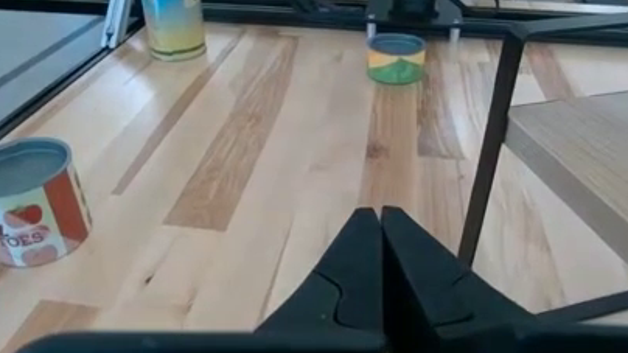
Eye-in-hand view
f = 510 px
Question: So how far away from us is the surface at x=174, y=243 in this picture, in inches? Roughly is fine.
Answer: Around 14 inches

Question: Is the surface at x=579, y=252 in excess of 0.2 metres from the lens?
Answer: Yep

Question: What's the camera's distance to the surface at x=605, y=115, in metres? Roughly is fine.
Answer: Around 0.19 metres

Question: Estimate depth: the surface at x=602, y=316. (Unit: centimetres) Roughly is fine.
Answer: Around 29 centimetres

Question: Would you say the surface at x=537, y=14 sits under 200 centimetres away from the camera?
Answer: Yep

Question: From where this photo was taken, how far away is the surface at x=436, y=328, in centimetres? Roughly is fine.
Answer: Around 6 centimetres

